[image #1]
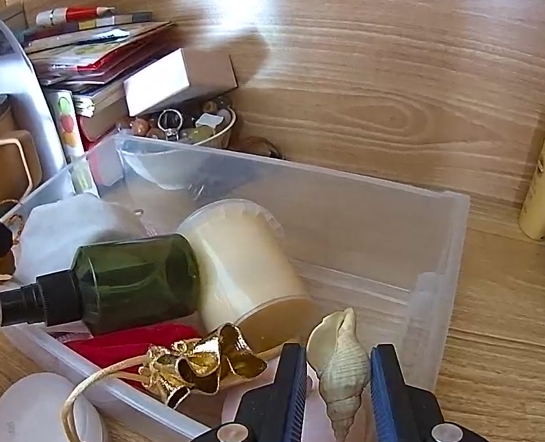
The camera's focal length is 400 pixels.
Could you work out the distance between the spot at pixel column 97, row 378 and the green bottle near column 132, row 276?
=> The distance is about 5.1 centimeters.
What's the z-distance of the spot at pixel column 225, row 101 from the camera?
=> It's about 36.6 centimeters away.
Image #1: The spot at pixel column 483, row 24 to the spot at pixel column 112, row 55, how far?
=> They're about 29.2 centimeters apart.
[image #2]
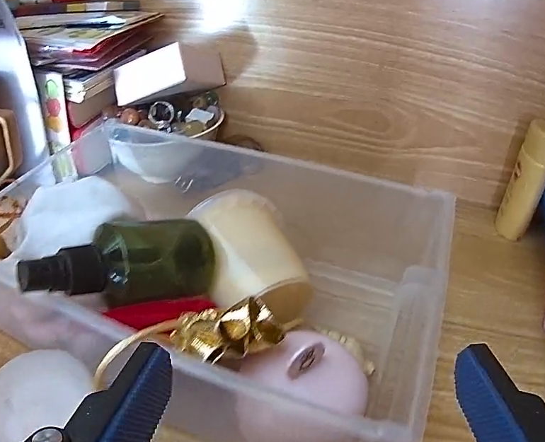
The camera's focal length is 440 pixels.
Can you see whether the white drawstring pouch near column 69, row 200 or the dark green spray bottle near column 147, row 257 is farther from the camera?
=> That's the white drawstring pouch.
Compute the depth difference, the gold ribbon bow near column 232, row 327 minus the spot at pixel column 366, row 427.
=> About 3.9 centimeters further away.
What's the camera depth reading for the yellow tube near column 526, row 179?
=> Roughly 30.4 centimeters from the viewpoint.
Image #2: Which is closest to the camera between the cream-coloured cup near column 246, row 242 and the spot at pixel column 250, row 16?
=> The cream-coloured cup near column 246, row 242 is nearer the lens.
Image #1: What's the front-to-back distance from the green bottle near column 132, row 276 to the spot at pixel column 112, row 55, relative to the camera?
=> It's 13.2 centimeters deeper.
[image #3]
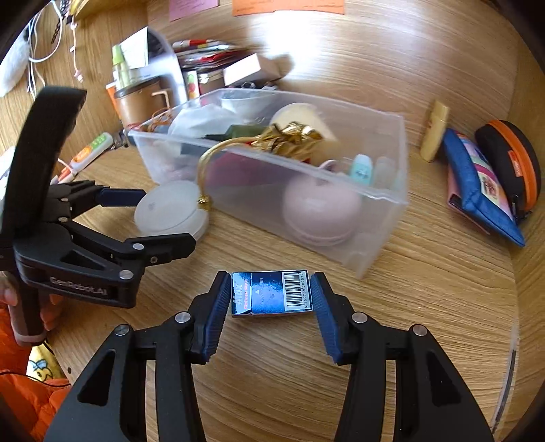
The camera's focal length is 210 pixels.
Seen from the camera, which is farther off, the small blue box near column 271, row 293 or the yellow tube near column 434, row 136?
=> The yellow tube is more distant.
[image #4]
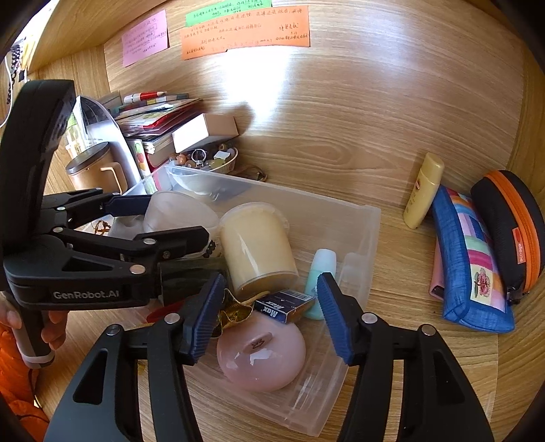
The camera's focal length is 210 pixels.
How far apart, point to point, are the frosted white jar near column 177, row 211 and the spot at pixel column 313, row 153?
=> 21.0 centimeters
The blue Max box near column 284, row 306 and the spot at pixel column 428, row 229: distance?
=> About 24.8 centimeters, straight-line.
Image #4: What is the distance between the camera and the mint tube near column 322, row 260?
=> I'd estimate 19.8 centimeters.
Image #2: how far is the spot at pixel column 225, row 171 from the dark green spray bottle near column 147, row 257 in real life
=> Roughly 12.2 centimeters.
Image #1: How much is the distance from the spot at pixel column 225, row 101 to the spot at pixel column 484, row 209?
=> Approximately 25.4 centimeters.
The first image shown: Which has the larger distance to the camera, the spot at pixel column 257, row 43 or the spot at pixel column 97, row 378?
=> The farther one is the spot at pixel column 257, row 43.
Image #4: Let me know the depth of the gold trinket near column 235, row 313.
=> Estimated at 12.1 centimeters.
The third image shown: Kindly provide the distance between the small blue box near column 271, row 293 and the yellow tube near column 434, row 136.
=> About 32.2 centimeters apart.
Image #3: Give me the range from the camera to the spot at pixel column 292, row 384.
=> Maybe 9.9 centimeters.
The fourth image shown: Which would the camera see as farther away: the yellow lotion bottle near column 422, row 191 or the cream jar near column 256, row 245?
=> The yellow lotion bottle is the more distant one.
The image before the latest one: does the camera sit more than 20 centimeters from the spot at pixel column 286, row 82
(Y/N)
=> Y
